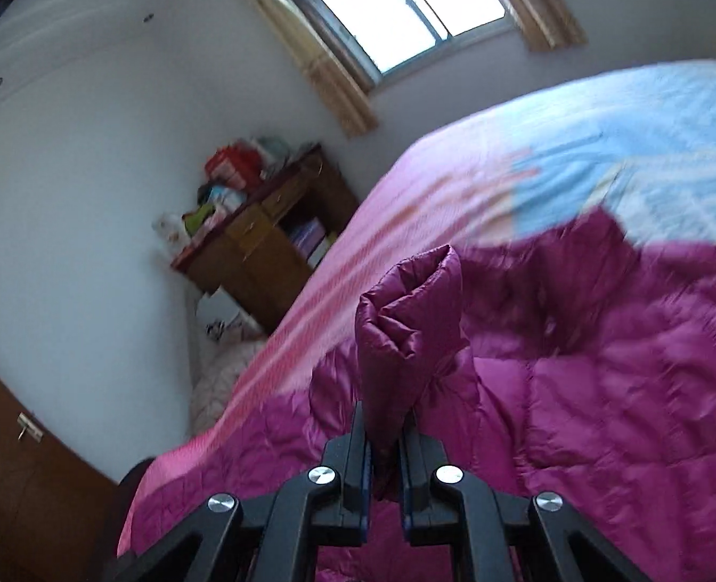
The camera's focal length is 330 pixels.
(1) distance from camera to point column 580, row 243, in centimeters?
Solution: 20.8 centimeters
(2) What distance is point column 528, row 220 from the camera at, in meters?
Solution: 0.333 meters
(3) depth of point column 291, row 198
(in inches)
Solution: 73.4 inches
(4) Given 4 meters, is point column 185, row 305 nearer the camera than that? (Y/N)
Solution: Y
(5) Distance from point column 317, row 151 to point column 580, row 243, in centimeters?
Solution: 218.9 centimeters
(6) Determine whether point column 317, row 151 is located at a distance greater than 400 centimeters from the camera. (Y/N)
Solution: N
